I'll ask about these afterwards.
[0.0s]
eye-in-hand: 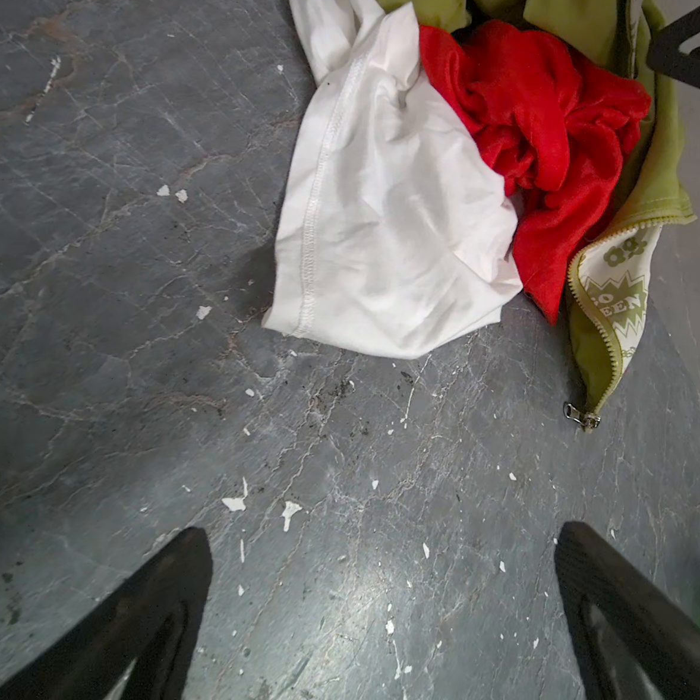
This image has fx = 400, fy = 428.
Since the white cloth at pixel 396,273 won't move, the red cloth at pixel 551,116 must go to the left in the image to meet it.
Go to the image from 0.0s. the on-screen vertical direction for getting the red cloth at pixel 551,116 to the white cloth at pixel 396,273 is down
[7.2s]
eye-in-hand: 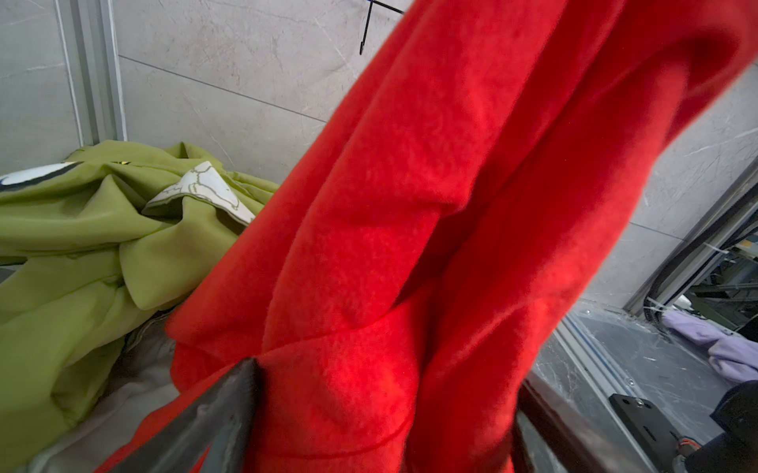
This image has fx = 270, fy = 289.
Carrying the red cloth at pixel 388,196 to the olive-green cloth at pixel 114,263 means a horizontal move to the left in the frame.
